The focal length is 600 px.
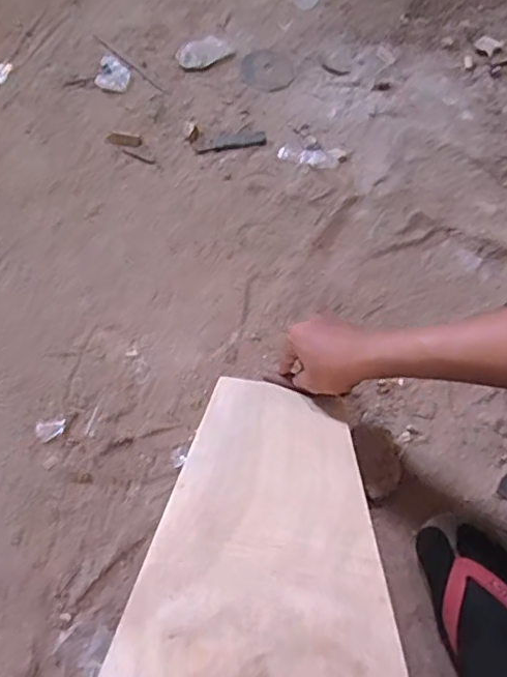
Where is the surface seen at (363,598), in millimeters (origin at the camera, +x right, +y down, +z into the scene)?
(60, 141, 323)

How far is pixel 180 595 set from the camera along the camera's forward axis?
0.997 ft

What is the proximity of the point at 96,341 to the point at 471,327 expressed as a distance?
440 mm

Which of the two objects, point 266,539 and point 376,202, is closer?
point 266,539

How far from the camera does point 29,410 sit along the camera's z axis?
2.202ft

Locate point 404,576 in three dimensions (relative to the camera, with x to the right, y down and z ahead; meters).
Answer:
(0.155, 0.244, 0.612)

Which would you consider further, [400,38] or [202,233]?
[400,38]

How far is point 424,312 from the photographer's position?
725 mm

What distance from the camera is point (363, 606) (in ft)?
1.039

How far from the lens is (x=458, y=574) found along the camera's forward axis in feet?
1.864

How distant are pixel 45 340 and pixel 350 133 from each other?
0.516 m

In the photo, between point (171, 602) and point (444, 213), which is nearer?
point (171, 602)

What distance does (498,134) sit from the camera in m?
0.880

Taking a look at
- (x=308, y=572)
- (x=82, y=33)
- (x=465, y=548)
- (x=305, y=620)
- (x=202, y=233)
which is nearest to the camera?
(x=305, y=620)

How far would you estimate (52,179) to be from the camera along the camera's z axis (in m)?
0.837

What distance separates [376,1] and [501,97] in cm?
28.7

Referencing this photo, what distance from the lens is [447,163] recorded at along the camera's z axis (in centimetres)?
86.2

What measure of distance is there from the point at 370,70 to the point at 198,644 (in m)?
0.892

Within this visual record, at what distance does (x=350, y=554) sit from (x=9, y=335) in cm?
51.0

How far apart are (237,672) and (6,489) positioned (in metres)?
0.454

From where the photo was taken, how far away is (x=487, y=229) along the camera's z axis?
0.801 meters

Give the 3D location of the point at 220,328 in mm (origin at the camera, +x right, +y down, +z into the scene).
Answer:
(-40, -12, 730)

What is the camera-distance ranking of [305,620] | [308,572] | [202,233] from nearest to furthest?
[305,620]
[308,572]
[202,233]
